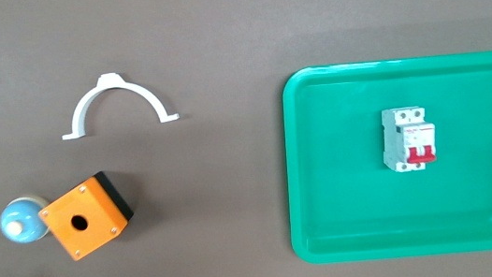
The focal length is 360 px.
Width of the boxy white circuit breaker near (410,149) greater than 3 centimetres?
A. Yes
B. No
A
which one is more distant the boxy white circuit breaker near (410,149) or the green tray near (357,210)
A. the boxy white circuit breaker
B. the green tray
B
